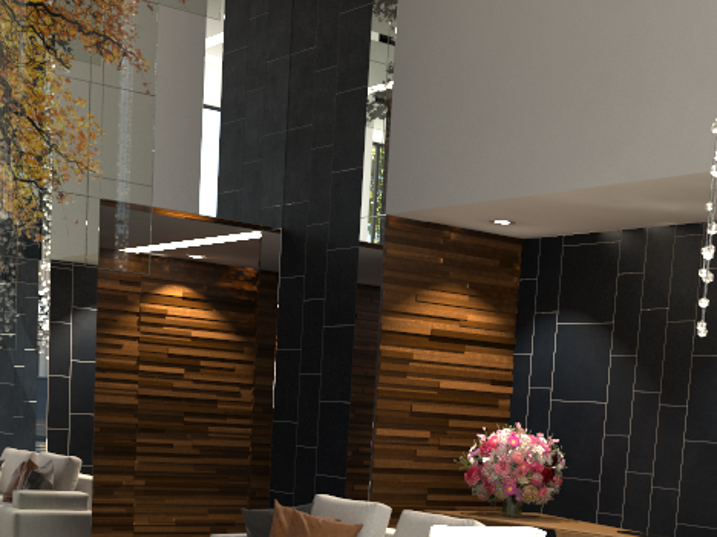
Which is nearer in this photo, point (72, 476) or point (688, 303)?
point (688, 303)

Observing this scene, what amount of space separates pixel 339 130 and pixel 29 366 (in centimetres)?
284

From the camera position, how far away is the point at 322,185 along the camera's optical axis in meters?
10.4

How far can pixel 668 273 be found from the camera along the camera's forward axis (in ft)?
30.2

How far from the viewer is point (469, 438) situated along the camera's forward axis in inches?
397

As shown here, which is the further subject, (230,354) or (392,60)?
(230,354)

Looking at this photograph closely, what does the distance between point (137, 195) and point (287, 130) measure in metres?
2.09

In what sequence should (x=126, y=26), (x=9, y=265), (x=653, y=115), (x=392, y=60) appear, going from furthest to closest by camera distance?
(x=392, y=60) > (x=126, y=26) > (x=9, y=265) > (x=653, y=115)

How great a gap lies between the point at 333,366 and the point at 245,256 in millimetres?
3154

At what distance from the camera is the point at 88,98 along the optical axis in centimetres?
898

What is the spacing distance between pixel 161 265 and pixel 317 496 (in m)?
5.43

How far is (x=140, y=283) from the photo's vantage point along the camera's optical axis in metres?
13.3

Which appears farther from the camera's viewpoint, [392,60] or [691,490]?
[392,60]

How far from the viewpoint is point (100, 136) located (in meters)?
9.01

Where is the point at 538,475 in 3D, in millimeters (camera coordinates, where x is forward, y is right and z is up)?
(9076, 1242, -1391)

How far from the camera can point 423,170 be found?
9.44 metres

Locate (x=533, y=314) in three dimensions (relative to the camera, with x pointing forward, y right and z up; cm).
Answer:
(1024, 133, -34)

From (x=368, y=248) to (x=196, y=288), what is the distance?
13.8ft

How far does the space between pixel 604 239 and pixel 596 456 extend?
5.05 feet

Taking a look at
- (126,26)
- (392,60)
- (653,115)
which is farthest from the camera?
(392,60)

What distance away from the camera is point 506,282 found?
34.0ft

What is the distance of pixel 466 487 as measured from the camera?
10.0 meters

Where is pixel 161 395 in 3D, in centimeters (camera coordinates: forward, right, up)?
(1336, -196, -125)
